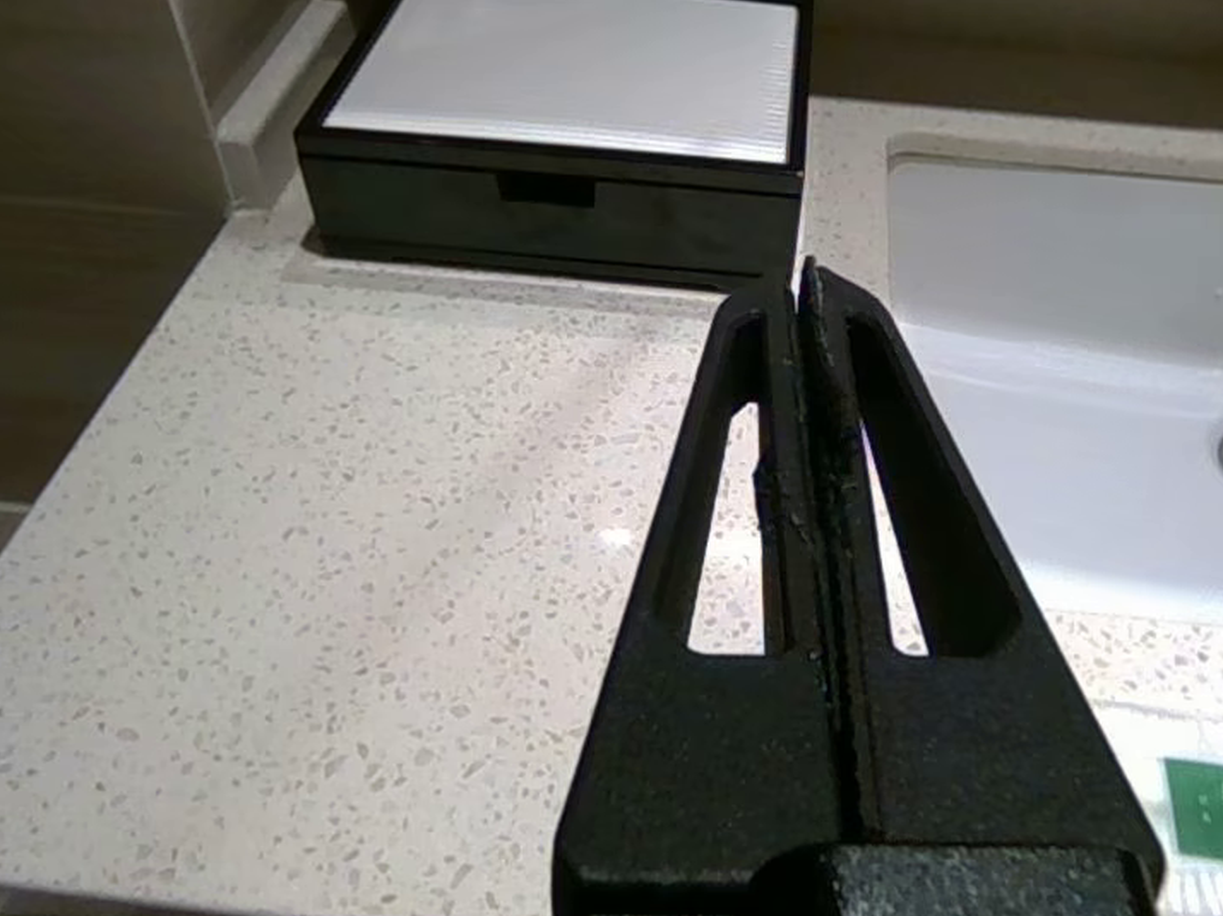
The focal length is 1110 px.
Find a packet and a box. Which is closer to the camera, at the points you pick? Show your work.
Packet: pixel (1220, 815), depth ≈ 32.8 cm
Box: pixel (557, 132), depth ≈ 46.7 cm
Comparison: 32.8 < 46.7
Closer: packet
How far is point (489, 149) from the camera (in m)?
0.459
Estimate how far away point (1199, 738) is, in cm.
34.4
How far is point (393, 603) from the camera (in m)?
0.378
